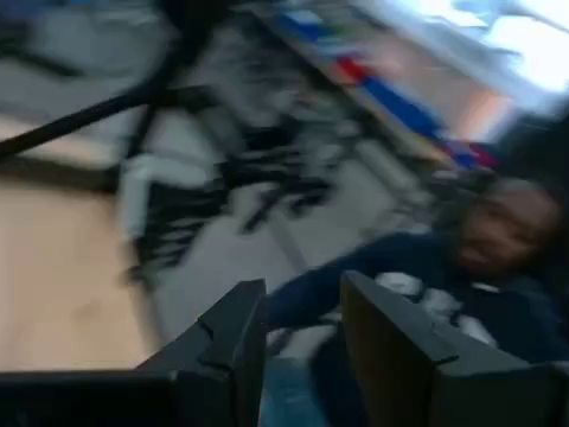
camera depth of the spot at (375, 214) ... 10 ft.
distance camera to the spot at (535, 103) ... 11 ft.
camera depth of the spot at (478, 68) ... 11 ft.
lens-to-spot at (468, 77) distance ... 11 ft.
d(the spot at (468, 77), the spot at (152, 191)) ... 12 ft.
